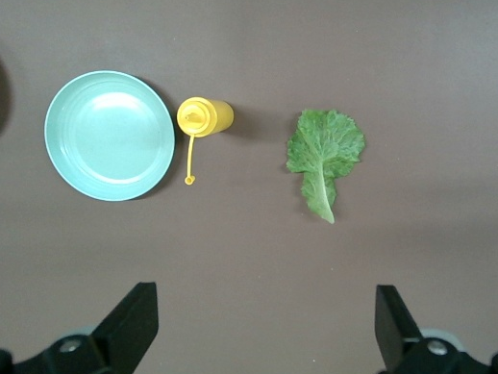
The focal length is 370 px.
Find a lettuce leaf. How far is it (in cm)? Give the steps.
Location: (327, 141)
Endpoints: (305, 196), (339, 113)
Size in the image = √((339 - 305)² + (196 - 113)²) = 90 px
Real size ≈ 14.0 cm
Distance = focal length × real size / size in the image = 370 × 14.0 / 90 = 57.6 cm
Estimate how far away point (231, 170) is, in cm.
59.2
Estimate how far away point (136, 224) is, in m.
0.605
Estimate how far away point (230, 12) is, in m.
0.558
